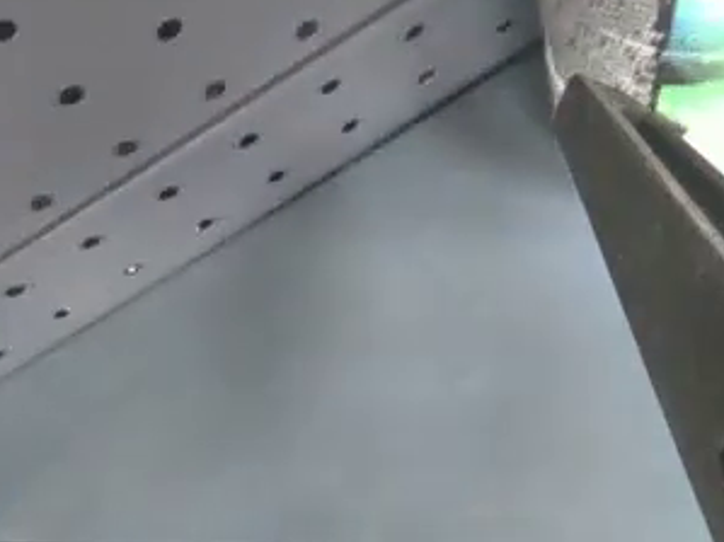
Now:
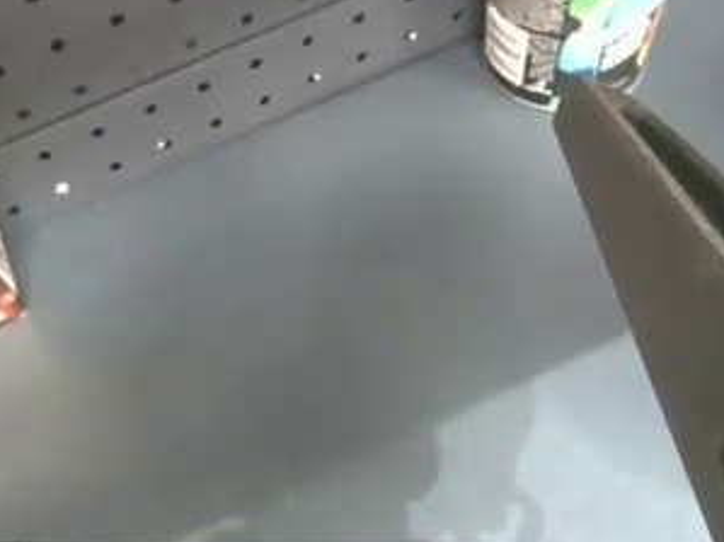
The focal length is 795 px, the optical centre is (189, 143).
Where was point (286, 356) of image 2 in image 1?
out of view
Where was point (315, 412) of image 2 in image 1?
out of view
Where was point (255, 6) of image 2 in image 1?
[224, 70]
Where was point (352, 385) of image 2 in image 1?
out of view
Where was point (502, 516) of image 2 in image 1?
out of view
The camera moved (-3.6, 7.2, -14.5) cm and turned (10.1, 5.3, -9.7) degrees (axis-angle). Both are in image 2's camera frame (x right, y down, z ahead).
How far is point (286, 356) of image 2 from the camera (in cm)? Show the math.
In image 1: out of view, so can't triangulate
Depth by eye ≈ 30.6 cm
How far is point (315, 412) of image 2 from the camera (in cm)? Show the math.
In image 1: out of view, so can't triangulate
Depth by eye ≈ 29.0 cm
